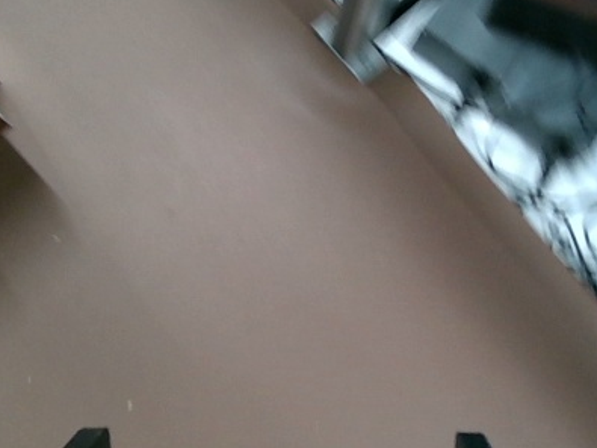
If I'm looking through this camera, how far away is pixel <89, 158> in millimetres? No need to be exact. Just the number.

636

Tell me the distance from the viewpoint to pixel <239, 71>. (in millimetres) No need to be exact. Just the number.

663

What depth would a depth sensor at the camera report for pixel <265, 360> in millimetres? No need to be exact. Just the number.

612

